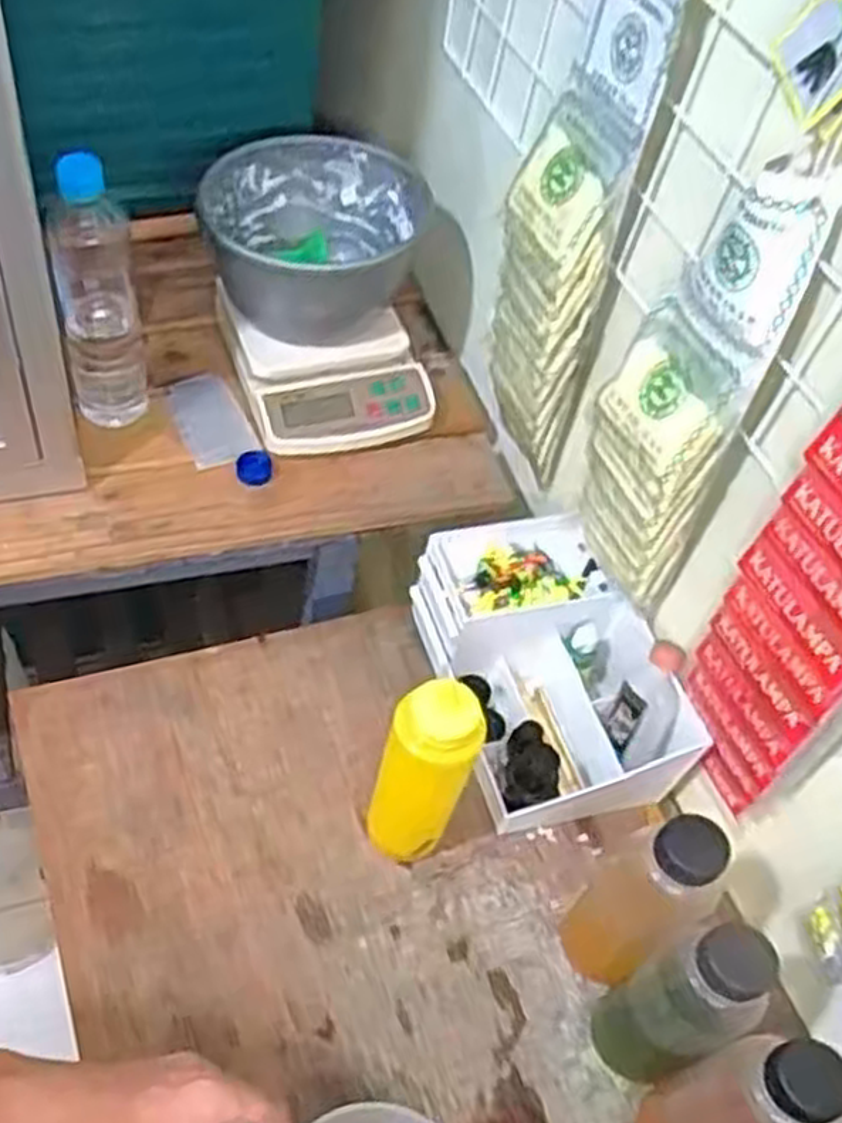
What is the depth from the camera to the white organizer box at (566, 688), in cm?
80.7
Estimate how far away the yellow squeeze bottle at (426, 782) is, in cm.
70.6
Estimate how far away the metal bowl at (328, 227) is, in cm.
88.6
